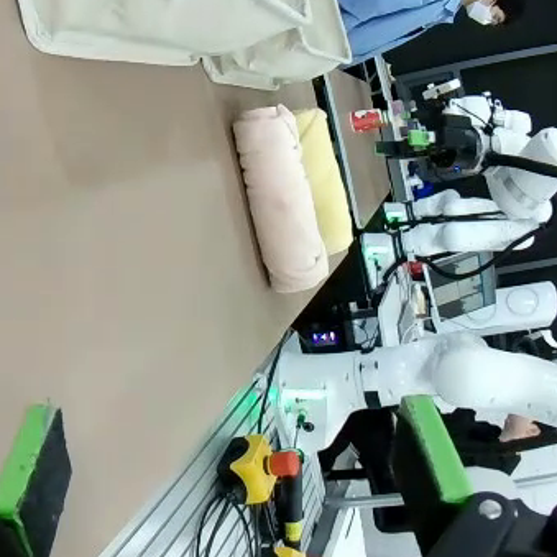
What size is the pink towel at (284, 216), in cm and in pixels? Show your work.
Physical size ≈ 21.2 cm
Endpoints: (259, 109), (302, 290)
Size in the image = √((302 − 259)² + (290 − 109)²) = 186 px
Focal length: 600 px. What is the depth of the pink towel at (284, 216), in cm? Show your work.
Distance = focal length × physical size / size in the image = 600 × 21.2 / 186 = 68.4 cm
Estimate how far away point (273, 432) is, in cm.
101.7
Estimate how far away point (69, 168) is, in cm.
38.6
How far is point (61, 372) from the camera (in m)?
0.347
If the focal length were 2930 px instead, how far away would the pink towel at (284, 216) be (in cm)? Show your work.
Distance = focal length × physical size / size in the image = 2930 × 21.2 / 186 = 334.0 cm
